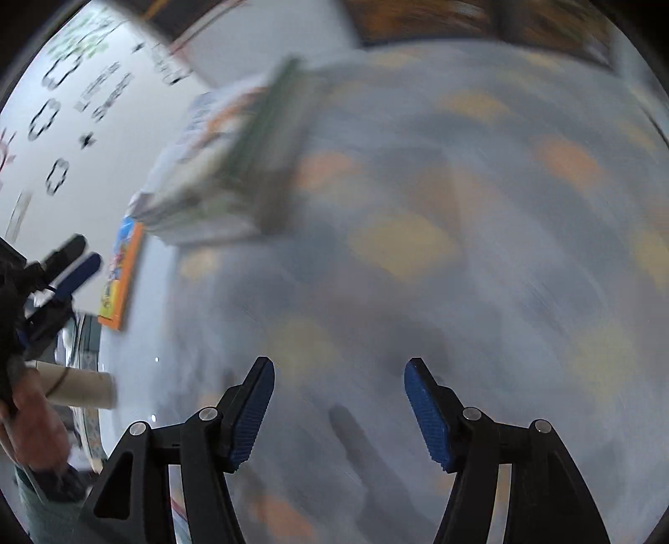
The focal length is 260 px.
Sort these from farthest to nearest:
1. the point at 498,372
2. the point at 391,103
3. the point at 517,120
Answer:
the point at 391,103
the point at 517,120
the point at 498,372

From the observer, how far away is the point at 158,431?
0.064m

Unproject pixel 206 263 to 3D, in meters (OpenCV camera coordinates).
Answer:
(-0.119, -0.030, 0.212)

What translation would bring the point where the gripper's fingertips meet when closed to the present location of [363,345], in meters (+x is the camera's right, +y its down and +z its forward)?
(0.013, -0.010, 0.007)

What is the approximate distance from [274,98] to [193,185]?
117 millimetres

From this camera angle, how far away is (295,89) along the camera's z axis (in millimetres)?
203

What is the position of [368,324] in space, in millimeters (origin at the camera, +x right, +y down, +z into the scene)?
(17, 15, 138)

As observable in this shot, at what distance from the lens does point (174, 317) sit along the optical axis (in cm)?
21.7

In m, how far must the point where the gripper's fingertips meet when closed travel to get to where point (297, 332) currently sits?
0.039

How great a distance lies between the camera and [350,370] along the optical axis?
0.135 m

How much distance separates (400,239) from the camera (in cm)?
14.3

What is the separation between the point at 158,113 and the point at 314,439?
3.741 ft

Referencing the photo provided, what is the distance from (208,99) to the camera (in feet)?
0.820

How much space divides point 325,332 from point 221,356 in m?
0.089

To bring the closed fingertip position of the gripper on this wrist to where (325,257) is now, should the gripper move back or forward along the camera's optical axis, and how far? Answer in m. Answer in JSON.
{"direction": "forward", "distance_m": 0.031}

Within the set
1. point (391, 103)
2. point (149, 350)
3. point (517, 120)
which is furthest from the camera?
point (149, 350)

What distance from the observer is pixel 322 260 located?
6.31 inches

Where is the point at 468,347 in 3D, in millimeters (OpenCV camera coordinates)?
(64, 25, 114)

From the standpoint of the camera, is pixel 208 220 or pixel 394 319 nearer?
pixel 394 319

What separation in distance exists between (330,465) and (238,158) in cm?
21.2

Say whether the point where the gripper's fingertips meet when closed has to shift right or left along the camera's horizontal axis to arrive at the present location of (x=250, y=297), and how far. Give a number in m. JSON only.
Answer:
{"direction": "left", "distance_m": 0.064}

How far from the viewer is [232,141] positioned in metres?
0.158

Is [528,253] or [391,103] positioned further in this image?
[391,103]

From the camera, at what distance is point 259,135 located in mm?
175

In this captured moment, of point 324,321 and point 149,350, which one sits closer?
point 324,321

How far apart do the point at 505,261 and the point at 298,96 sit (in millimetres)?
249

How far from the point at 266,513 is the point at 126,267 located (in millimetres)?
414
